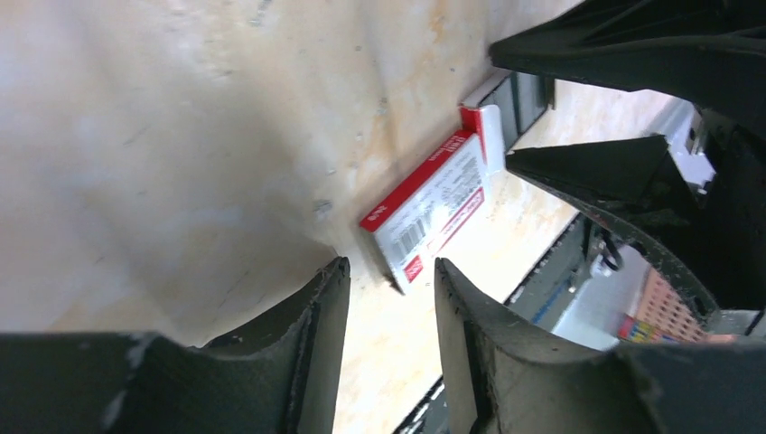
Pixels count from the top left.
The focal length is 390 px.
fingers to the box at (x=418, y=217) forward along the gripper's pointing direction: 20 mm.
